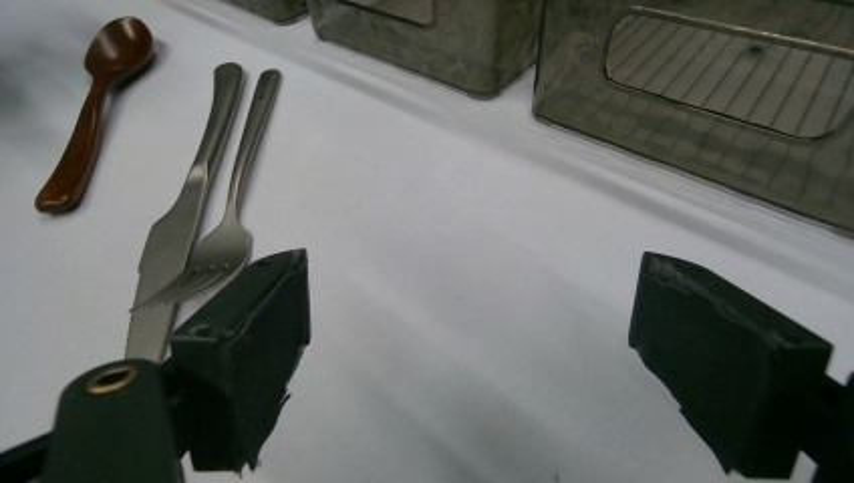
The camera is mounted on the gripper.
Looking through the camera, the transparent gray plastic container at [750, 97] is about 22.4 cm away.
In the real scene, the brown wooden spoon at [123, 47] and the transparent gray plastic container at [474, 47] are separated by 22.9 cm, point to point.
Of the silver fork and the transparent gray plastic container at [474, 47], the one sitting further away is the transparent gray plastic container.
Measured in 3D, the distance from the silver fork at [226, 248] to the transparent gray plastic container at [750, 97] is 26.5 cm.
